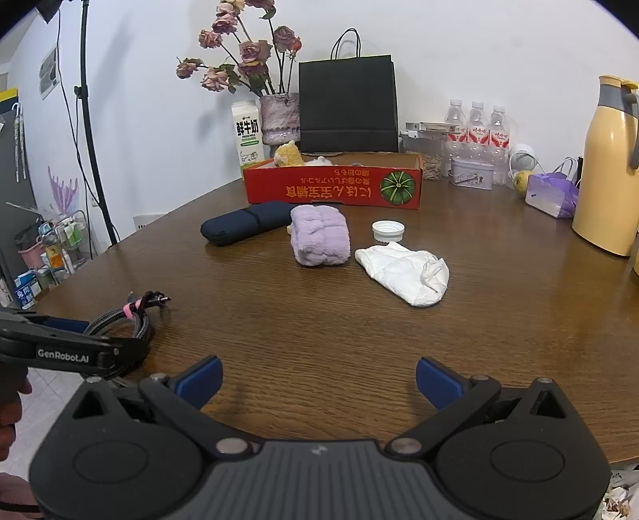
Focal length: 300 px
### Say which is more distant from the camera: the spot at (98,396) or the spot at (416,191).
Between the spot at (416,191) and the spot at (98,396), the one that lies farther from the camera is the spot at (416,191).

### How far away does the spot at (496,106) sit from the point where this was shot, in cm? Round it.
The camera's distance to the spot at (496,106) comes out to 57 centimeters.

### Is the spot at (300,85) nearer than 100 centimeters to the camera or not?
yes

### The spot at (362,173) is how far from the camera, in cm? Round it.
The camera sees the spot at (362,173) at a depth of 46 centimeters.

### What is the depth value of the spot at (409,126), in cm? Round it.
The spot at (409,126) sits 65 centimeters from the camera.

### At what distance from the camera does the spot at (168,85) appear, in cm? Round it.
In camera coordinates, the spot at (168,85) has a depth of 83 centimeters.

